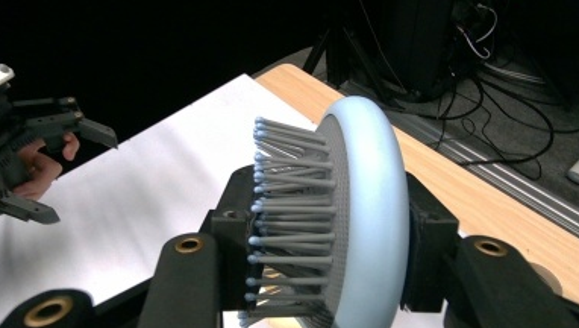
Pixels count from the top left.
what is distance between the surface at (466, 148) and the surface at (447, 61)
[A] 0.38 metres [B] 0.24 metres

A

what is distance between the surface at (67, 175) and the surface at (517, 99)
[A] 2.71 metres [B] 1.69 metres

B

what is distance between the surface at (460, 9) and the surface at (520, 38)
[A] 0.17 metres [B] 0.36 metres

B

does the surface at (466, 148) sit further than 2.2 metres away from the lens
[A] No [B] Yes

A

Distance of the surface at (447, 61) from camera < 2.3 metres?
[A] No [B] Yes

B

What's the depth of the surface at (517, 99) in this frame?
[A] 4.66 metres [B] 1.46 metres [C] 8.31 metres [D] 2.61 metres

B

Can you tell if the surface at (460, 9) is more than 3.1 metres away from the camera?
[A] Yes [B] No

B

